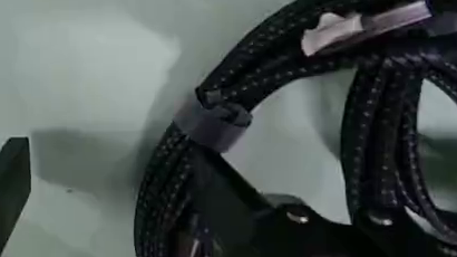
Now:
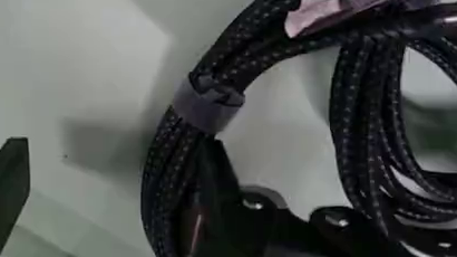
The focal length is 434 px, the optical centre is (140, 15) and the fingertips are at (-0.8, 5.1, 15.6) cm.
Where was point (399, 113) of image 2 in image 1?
[415, 145]
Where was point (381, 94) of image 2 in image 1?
[398, 123]
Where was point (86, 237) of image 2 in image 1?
out of view
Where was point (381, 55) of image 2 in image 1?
[400, 82]
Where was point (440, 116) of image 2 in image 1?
[452, 152]
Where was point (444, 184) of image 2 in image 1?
out of view
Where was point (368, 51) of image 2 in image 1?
[385, 78]
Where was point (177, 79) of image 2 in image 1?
[181, 96]
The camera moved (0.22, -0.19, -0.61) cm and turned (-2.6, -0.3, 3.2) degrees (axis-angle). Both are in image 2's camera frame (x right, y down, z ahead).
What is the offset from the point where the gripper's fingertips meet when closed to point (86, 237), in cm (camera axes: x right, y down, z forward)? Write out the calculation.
Match in image 1: out of view, so can't triangulate
Depth ≈ 18.6 cm
Right of the camera = (x − centre x) × depth / focal length = (86 − 140) × 18.6 / 434 = -2.3 cm
Down from the camera = (y − centre y) × depth / focal length = (237 − 15) × 18.6 / 434 = 9.5 cm
From the fingertips = (right, down, depth) − fingertips = (-2.3, 9.5, 18.6) − (-0.8, 5.1, 15.6) = (-1.5, 4.4, 3.0) cm
Would the fingertips close on that exact spot? no
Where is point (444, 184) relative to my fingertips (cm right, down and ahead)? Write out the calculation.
Match in image 1: out of view, so can't triangulate
Depth ≈ 15.7 cm
Right of the camera = (x − centre x) × depth / focal length = (444 − 140) × 15.7 / 434 = 11.0 cm
Down from the camera = (y − centre y) × depth / focal length = (184 − 15) × 15.7 / 434 = 6.1 cm
From the fingertips = (right, down, depth) − fingertips = (11.0, 6.1, 15.7) − (-0.8, 5.1, 15.6) = (11.8, 1.0, 0.1) cm
Would the fingertips close on that exact spot? no
